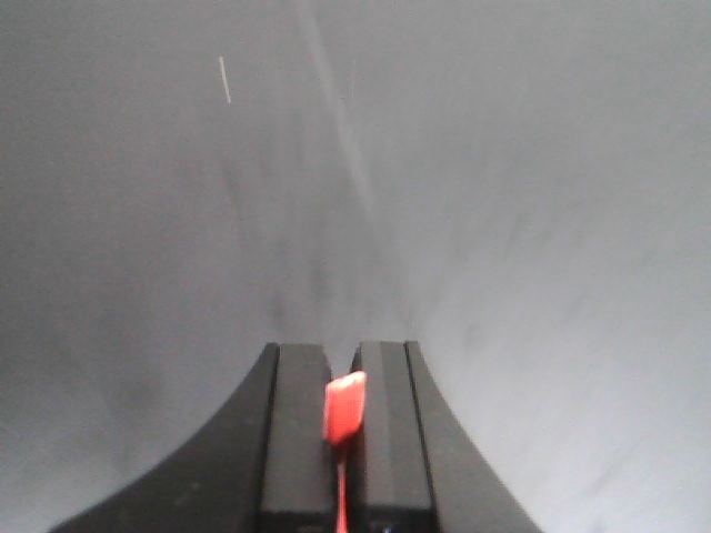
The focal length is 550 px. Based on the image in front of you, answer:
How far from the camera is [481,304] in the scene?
0.271m

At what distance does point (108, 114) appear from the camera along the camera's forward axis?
10.83 inches

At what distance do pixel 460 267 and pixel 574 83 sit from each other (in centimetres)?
14.1

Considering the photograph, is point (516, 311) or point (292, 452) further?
point (516, 311)

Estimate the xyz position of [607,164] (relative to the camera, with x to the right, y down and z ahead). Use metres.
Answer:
(0.148, -0.044, 0.311)

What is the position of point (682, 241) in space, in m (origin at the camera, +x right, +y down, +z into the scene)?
(0.184, 0.000, 0.300)

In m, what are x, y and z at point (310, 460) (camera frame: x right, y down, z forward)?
(-0.005, 0.030, 0.076)

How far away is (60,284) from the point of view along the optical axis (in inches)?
9.61

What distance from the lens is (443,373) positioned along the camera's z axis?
0.258 m

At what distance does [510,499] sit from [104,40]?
0.296 meters

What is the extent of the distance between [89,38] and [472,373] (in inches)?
10.14

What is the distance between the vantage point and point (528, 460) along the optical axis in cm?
25.0

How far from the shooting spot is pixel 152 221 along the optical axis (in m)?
0.260

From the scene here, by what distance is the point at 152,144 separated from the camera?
274mm

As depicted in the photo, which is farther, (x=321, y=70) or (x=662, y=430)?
(x=321, y=70)

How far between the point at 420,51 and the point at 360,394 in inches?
10.52

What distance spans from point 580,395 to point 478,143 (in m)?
0.139

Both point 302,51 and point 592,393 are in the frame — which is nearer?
point 592,393

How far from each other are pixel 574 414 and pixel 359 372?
202 mm

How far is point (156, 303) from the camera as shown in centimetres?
24.8

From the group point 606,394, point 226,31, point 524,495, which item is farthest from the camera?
point 226,31

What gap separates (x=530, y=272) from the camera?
280 millimetres

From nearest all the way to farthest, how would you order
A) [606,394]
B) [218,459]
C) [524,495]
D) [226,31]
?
[218,459] < [524,495] < [606,394] < [226,31]
